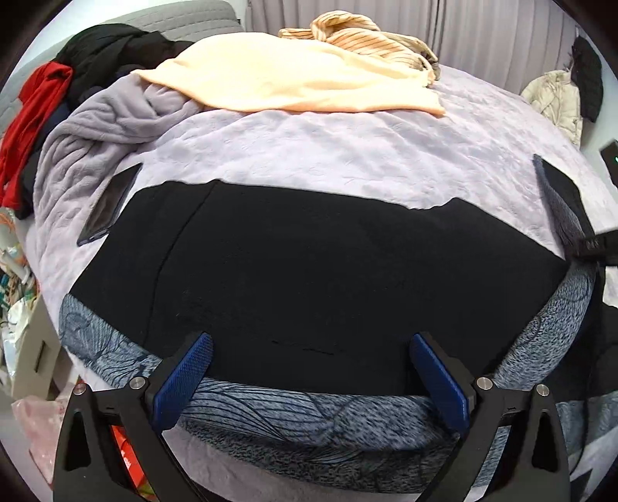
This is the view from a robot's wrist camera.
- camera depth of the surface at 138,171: 248 millimeters.
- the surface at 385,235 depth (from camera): 140 millimeters.
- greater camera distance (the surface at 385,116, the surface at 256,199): The surface at 385,116.
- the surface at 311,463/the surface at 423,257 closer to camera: The surface at 311,463.
